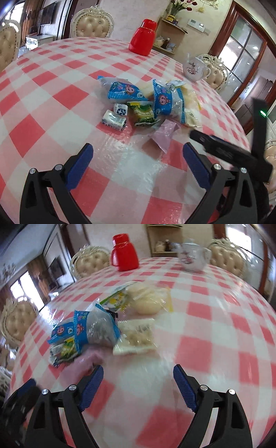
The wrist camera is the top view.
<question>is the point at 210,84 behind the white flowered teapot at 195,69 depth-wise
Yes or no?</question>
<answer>Yes.</answer>
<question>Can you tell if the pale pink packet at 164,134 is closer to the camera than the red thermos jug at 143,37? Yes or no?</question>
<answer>Yes.</answer>
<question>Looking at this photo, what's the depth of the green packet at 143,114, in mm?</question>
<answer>186</answer>
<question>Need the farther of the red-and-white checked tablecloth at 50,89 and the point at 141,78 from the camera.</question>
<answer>point at 141,78</answer>
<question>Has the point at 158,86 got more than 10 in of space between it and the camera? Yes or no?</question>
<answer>No.</answer>
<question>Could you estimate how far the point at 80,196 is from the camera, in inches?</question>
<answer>3.2</answer>
